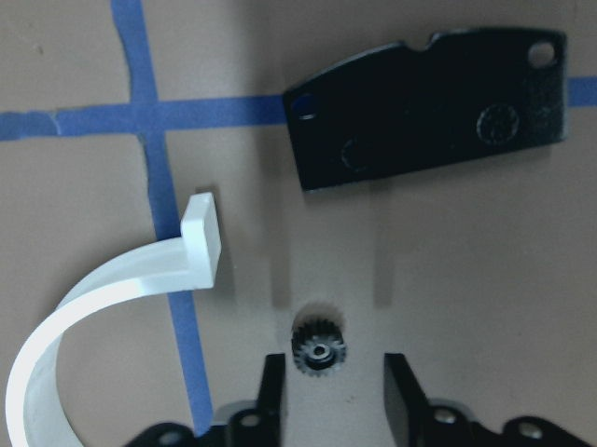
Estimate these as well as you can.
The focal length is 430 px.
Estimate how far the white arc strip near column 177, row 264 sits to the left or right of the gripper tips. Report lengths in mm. Left by 55 mm
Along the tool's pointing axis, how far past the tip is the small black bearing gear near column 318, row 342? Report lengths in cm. 1.6 cm
